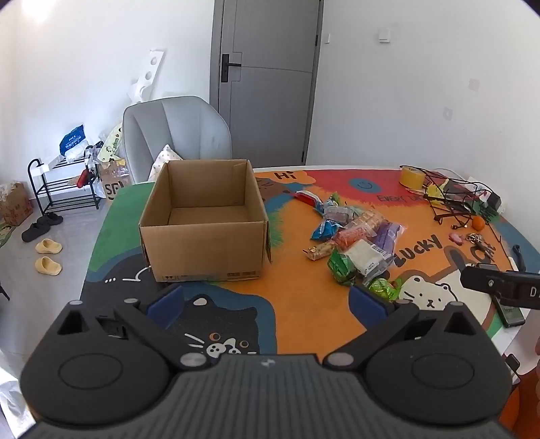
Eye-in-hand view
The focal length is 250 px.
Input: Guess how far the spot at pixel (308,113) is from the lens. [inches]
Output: Depth: 78.5 inches.
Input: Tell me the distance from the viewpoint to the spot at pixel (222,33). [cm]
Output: 142.3 centimeters.
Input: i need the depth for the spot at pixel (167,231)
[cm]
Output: 26.8 centimeters from the camera.
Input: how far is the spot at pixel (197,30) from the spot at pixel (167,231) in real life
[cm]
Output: Somewhere around 183.5 centimeters.
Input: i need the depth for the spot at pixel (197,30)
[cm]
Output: Roughly 135.9 centimeters.
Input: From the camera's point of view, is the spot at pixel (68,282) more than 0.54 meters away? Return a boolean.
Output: true
